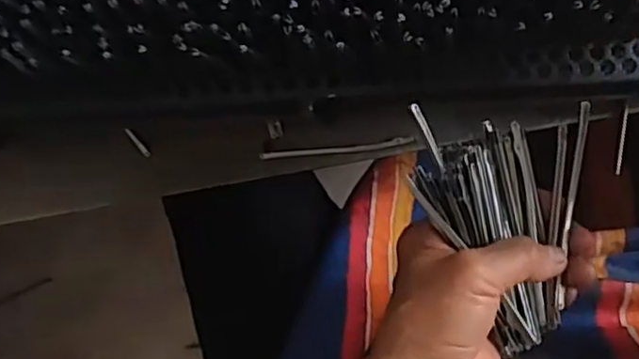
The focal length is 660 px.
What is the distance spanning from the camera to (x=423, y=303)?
29.6 centimetres

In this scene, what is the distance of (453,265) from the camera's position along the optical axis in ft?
0.985

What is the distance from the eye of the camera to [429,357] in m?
0.290

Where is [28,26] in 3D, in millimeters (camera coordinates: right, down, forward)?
(-140, -76, 355)

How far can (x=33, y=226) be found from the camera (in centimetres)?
98.0

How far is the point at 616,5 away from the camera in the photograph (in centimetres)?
31.0

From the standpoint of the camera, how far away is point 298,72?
0.366 meters

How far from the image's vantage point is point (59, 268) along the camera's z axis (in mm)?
1008

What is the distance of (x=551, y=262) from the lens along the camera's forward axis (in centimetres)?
30.7

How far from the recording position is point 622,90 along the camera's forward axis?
16.52 inches

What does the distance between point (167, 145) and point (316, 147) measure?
0.100 meters

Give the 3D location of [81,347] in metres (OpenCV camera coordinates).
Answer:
(-0.330, 0.242, 1.013)

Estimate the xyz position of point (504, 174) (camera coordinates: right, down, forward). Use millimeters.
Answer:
(95, -3, 322)
